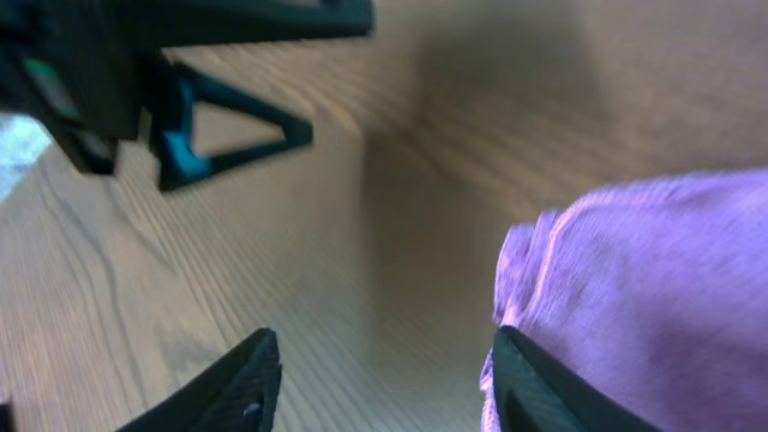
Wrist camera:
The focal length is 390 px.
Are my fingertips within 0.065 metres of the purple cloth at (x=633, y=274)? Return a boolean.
False
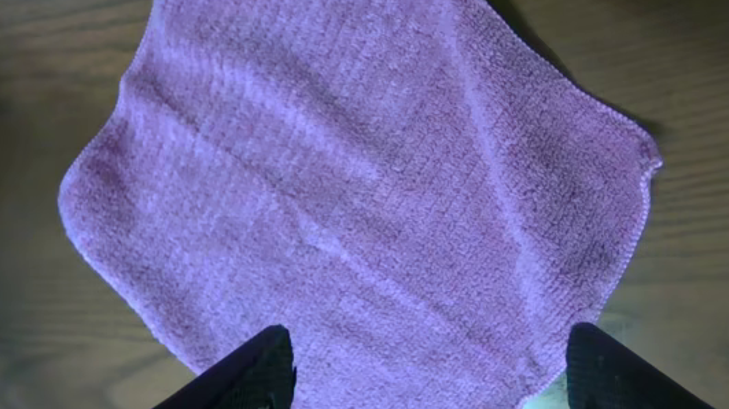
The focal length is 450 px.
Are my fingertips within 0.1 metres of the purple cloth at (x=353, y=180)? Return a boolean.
False
